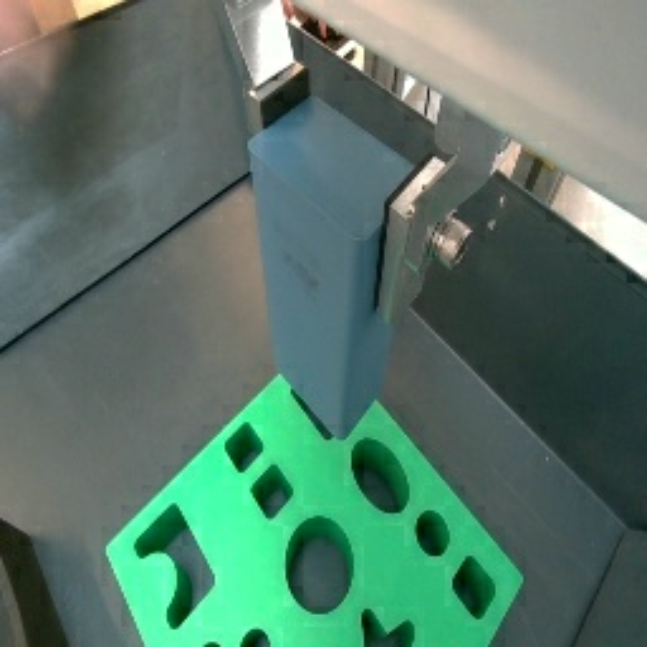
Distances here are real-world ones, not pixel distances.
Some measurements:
The spot at (92, 322) from the spot at (501, 481), distance?
Answer:
46.1 centimetres.
Which one's nearer, the spot at (117, 208) or the spot at (501, 481)?
Answer:
The spot at (501, 481).
What's the range from the camera to the spot at (77, 218)?
Answer:
46.4 centimetres.
When you look at this picture and think about how far things are from the camera, which would you say is nearer, the spot at (92, 322) or the spot at (24, 446)?
Answer:
The spot at (24, 446).
Is distance camera to the spot at (66, 597) smaller than 20 centimetres? (yes/no)
Answer:
No.
what is distance of the spot at (190, 246) to the camera
Answer:
51.0 centimetres.
